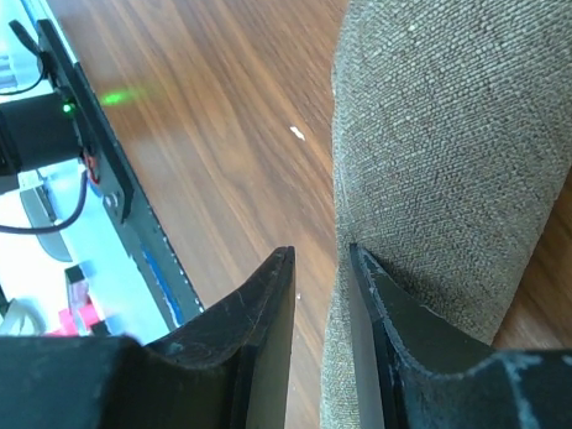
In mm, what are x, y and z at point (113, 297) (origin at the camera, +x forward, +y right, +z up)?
(685, -235, -112)

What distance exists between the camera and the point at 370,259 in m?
0.129

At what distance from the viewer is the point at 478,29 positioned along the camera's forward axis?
9.0 centimetres

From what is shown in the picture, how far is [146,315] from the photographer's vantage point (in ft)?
1.785

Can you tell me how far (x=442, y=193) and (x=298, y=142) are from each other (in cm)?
9.5

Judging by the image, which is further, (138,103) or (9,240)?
(9,240)

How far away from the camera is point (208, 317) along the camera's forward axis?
0.093 metres

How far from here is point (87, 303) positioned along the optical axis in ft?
3.065

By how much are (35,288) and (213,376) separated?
2261mm

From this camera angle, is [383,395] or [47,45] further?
[47,45]

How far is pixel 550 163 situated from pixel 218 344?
76 millimetres

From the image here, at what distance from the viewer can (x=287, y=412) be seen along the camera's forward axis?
1.030ft

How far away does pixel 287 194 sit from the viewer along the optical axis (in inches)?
8.59

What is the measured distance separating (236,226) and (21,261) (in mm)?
2146

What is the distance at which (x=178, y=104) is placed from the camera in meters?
0.286

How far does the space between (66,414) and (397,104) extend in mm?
94

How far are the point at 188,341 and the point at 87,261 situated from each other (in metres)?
0.753

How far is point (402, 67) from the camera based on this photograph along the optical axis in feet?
0.344

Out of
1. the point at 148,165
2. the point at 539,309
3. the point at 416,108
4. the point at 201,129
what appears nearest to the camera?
the point at 416,108

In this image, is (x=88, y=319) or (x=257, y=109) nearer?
(x=257, y=109)

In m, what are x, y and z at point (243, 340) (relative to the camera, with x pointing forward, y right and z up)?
(0.080, -0.007, -0.020)

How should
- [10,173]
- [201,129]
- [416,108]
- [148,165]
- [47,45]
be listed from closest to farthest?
[416,108], [201,129], [148,165], [10,173], [47,45]

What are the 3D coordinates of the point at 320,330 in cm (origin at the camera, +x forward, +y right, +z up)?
(23.8, 1.7, -5.6)
